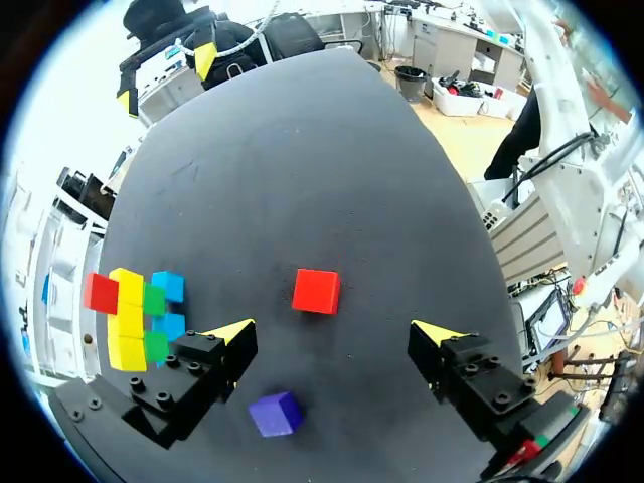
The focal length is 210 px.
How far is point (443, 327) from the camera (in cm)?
15.3
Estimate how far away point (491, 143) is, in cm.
113.8
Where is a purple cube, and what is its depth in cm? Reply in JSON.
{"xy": [276, 413], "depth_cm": 11.8}
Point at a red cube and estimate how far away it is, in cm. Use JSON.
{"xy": [316, 286], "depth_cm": 15.1}
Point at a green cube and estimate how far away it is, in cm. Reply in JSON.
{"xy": [153, 294], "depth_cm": 14.9}
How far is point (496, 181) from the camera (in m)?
0.68
